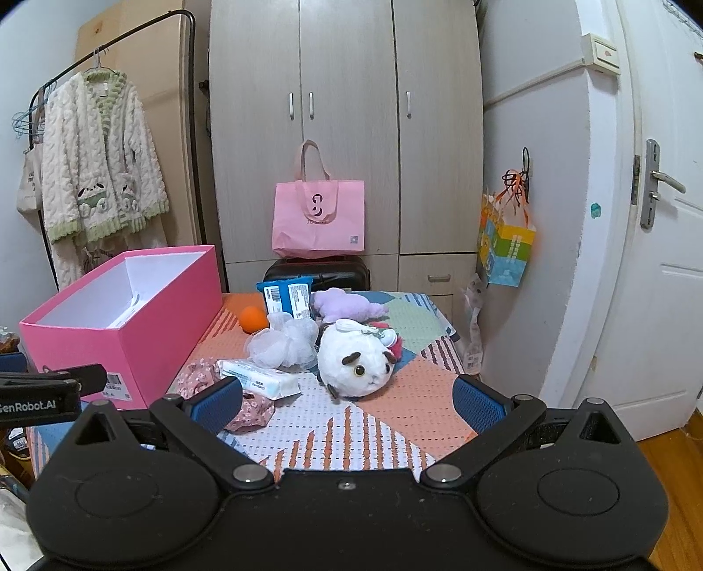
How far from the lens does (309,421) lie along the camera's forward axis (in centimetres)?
31.4

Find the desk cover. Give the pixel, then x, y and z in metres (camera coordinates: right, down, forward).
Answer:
[395, 403], at (0.052, 0.103, 0.333)

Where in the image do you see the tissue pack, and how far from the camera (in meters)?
(259,377), 0.326 meters

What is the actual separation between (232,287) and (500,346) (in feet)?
3.577

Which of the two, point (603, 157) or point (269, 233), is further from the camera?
point (269, 233)

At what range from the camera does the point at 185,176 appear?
3.940 feet

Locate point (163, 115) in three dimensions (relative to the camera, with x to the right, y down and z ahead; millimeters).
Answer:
(-781, -815, 1067)

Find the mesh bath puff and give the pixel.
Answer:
[283,343]

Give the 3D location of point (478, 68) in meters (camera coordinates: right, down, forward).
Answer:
(0.520, -0.935, 0.961)

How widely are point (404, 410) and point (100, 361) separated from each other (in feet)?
1.076

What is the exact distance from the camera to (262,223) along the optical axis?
1.205m

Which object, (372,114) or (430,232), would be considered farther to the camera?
(430,232)

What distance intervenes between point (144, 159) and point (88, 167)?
27.3 centimetres

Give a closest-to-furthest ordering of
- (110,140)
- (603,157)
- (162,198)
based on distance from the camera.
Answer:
(603,157), (110,140), (162,198)

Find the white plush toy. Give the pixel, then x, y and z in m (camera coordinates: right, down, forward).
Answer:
(358, 362), at (0.012, 0.055, 0.318)

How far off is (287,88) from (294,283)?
3.019 feet

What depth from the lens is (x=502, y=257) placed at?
2.847 ft

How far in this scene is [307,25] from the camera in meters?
0.875

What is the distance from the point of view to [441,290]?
137.7 centimetres

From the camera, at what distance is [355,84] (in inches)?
39.26

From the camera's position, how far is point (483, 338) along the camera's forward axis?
1302 millimetres
